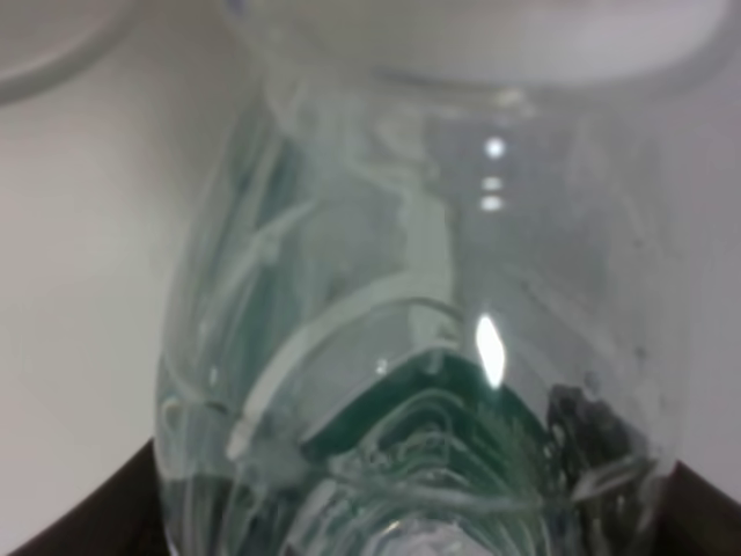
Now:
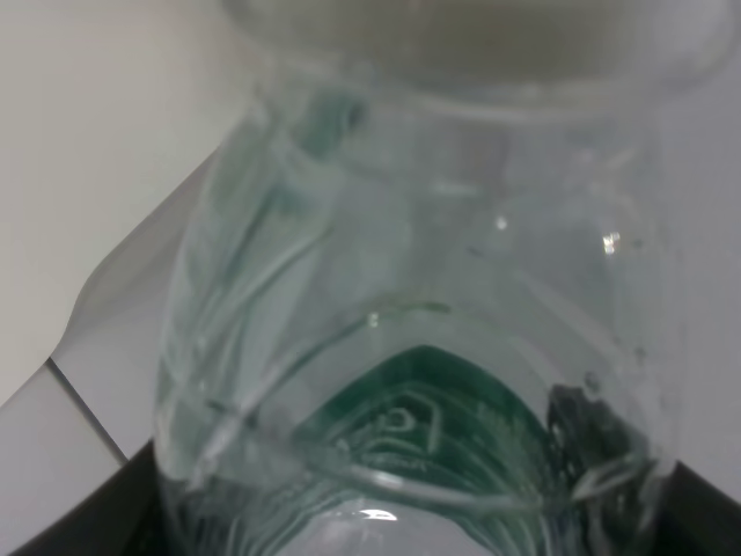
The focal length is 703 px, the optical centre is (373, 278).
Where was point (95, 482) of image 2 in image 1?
on the gripper
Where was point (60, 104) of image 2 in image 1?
[98, 284]
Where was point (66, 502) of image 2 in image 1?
on the gripper
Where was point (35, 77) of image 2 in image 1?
[68, 271]
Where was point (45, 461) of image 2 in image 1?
out of view
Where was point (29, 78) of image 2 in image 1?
[63, 274]
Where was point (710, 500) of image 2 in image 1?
on the gripper
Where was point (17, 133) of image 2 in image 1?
[71, 323]
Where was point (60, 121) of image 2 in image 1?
[104, 297]
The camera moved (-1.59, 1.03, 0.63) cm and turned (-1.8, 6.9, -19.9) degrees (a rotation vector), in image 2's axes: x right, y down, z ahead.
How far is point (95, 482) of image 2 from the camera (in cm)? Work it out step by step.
Same point in image 1: it moves with the camera, so can't triangulate
Depth by eye: about 8.9 cm
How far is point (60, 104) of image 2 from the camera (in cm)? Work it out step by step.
Same point in image 1: (98, 284)
Lens distortion: small
With the camera's turn undone = (98, 284) rotated by (1.8, -6.9, 19.9) degrees = (15, 147)
Parallax in x = 15 - 60 = -45 px
Pixels from centre = 15 - 373 = -358 px
Depth = (focal length * move right - pixels from centre * move ahead) / parallax = (703 * (-1.59) - (-358) * 0.63) / (-45) = (-1117.77 - (-225.54)) / (-45) = -892.23 / (-45) = 19.8 cm
